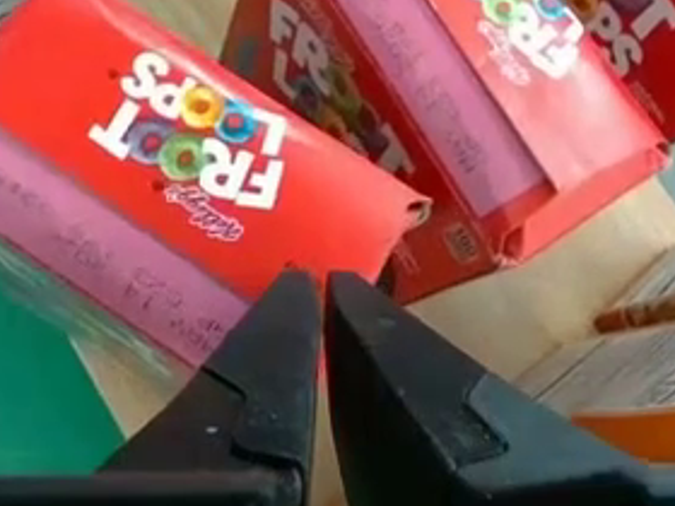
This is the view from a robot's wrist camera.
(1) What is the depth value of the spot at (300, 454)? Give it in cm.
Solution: Maybe 6.3 cm.
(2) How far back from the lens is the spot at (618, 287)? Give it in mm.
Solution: Approximately 270 mm.
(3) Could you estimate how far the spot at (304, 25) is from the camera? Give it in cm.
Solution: The camera is 14.2 cm from the spot at (304, 25).
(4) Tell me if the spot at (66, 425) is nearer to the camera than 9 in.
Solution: no
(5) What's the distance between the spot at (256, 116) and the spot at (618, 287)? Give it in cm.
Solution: That's roughly 18.7 cm.
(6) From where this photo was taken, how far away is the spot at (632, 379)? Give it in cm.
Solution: Roughly 18.3 cm.
